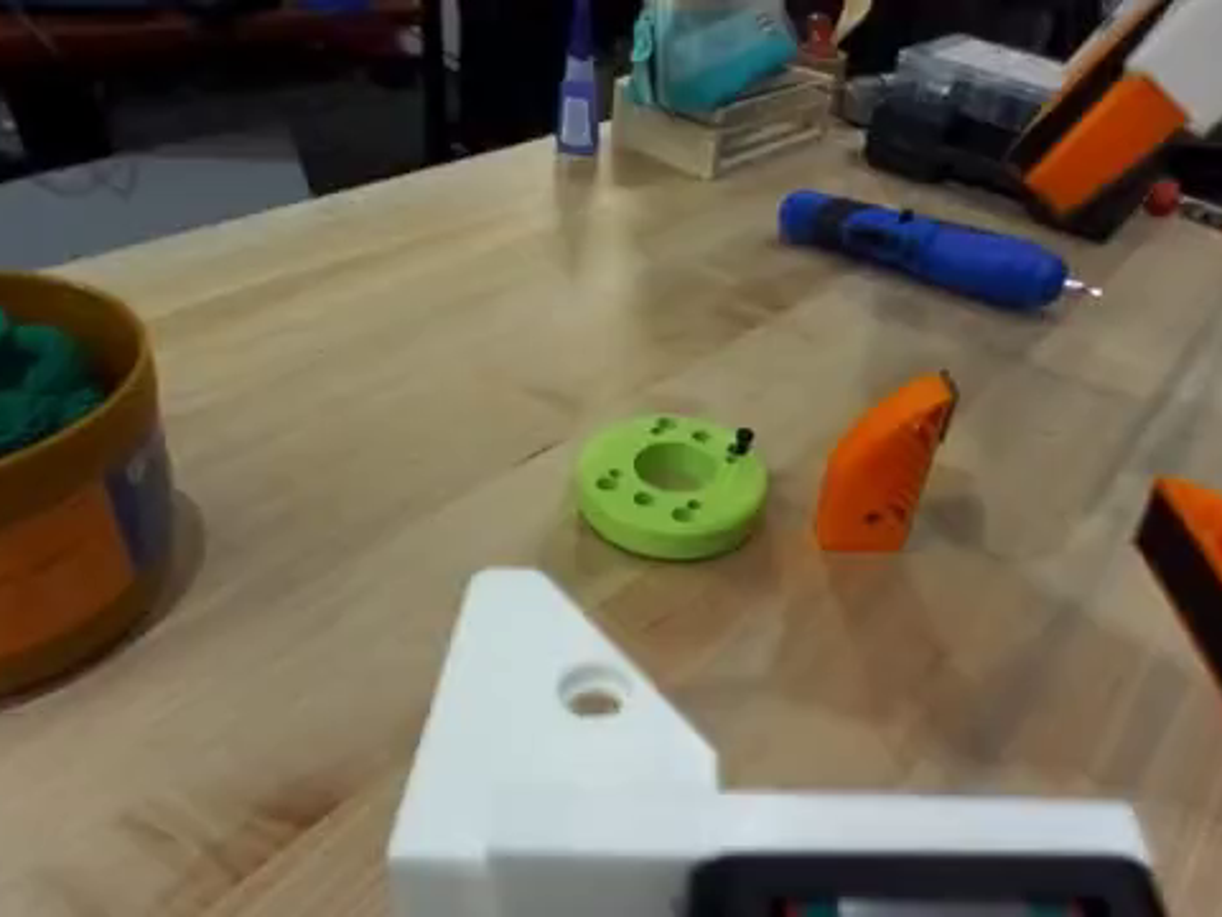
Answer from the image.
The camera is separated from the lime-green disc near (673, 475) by 0.449 meters.
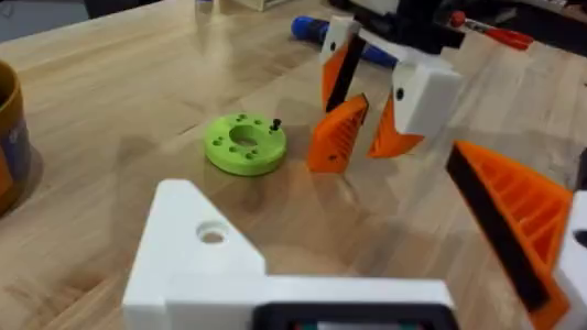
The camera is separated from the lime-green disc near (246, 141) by 0.448 meters.
